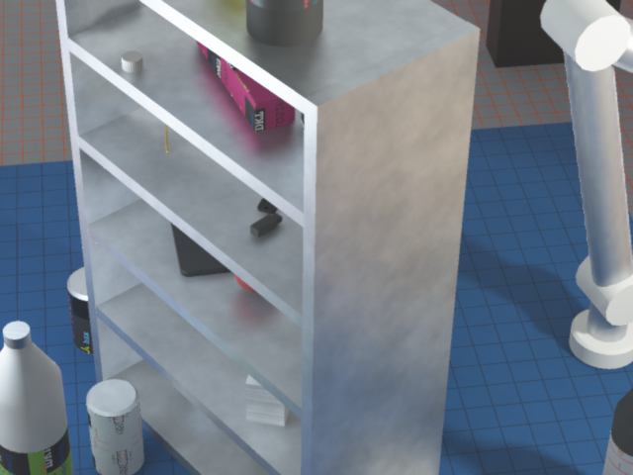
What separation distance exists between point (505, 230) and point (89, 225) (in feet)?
2.430

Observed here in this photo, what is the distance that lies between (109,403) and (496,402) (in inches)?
21.06

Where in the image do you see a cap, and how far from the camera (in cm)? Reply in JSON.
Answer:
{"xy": [132, 61], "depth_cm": 172.4}

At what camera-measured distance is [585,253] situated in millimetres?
2383

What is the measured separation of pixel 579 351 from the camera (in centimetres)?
219.3

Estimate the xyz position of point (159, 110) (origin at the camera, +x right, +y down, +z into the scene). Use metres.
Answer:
(-0.169, -0.137, 1.688)

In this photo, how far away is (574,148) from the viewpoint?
8.500 feet

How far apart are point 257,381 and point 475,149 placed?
36.50 inches

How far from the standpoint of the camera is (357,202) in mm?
1564

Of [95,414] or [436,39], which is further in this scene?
[95,414]

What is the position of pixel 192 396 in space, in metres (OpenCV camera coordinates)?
(-0.153, 0.195, 1.929)

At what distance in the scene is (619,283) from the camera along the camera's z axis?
2107 millimetres

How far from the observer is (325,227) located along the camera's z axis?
5.083 ft

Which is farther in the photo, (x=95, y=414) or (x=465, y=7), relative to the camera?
(x=465, y=7)

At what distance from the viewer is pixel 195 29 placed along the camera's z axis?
155.9 cm

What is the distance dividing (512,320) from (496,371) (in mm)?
111

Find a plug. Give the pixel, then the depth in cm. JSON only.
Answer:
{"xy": [265, 225], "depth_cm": 172.8}

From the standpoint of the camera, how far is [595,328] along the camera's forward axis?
85.64 inches
